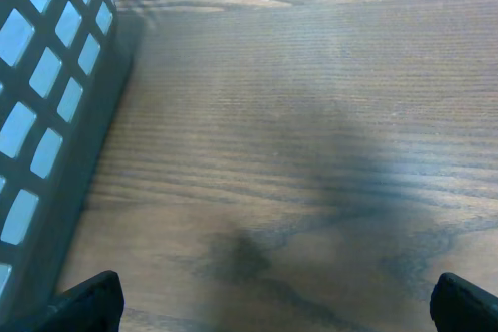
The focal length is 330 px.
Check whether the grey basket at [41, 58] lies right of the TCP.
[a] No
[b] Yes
a
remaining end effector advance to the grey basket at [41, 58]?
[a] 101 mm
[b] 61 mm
a
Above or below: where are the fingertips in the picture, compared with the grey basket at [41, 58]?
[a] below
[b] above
a
